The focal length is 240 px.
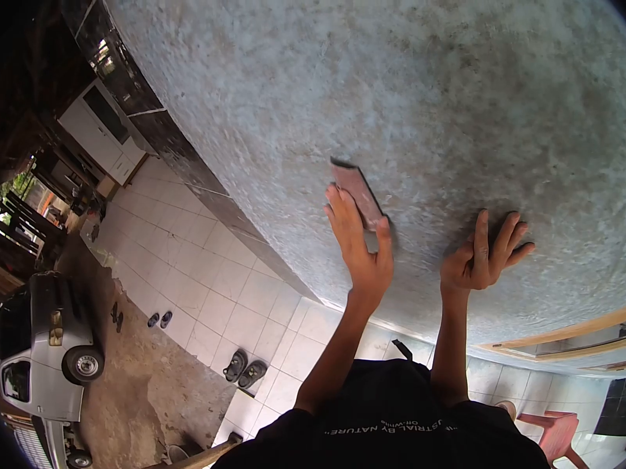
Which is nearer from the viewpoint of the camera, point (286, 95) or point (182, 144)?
point (286, 95)

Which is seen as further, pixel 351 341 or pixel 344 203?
pixel 351 341

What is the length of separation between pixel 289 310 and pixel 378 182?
1.576 meters

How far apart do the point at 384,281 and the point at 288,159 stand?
207 mm

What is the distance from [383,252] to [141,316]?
2803 millimetres

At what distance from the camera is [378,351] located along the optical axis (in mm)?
1407

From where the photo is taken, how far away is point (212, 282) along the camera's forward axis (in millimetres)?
1946

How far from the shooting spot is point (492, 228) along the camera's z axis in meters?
0.216

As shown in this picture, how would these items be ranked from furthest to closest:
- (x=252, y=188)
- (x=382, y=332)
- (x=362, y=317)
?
(x=382, y=332) → (x=252, y=188) → (x=362, y=317)

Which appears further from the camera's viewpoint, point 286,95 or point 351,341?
point 351,341

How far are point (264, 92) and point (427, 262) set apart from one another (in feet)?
1.138

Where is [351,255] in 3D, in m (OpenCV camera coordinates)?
(0.048, 0.027, 0.301)

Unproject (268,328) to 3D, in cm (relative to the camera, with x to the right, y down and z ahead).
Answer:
(-33.5, 68.8, 165.1)

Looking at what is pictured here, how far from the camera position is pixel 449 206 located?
23.0cm

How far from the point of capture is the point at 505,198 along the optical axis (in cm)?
17.4

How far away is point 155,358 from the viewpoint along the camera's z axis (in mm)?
1823

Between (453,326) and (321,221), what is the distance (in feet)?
0.926

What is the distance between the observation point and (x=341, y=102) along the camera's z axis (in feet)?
0.590

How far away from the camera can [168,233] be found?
2363 mm

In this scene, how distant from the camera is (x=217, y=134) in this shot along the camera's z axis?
29.8 centimetres

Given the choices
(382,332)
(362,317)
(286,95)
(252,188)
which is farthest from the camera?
(382,332)

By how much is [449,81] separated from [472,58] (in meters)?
0.026

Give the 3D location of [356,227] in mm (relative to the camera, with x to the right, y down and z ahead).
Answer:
(51, -8, 286)
